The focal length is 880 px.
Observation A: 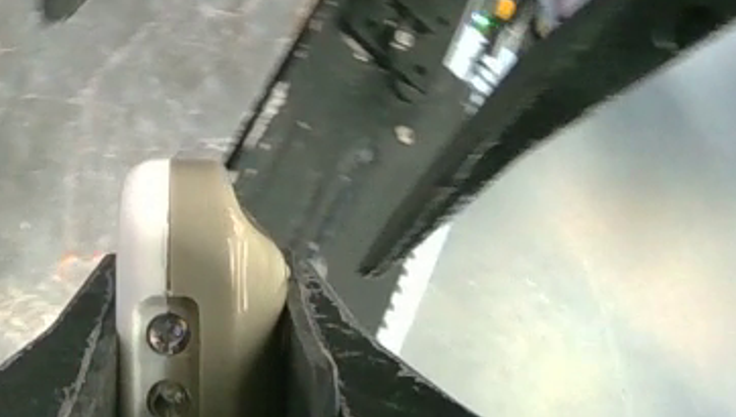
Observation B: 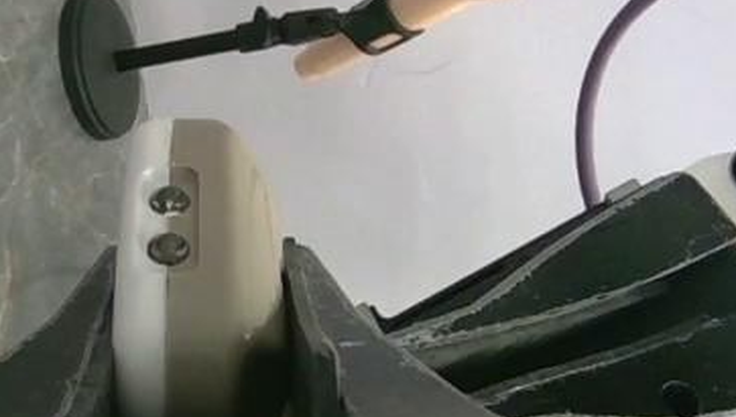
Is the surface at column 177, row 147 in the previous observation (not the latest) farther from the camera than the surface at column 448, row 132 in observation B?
no
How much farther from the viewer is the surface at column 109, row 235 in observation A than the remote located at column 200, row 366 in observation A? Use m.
roughly 0.274 meters
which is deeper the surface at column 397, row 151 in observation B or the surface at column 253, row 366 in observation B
the surface at column 397, row 151 in observation B
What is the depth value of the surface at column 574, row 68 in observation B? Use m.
roughly 0.780 meters
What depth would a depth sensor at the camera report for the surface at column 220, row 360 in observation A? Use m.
roughly 0.102 meters
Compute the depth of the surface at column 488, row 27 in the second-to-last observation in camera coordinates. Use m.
roughly 0.562 meters
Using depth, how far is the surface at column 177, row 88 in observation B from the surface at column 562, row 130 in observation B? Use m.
roughly 0.349 meters
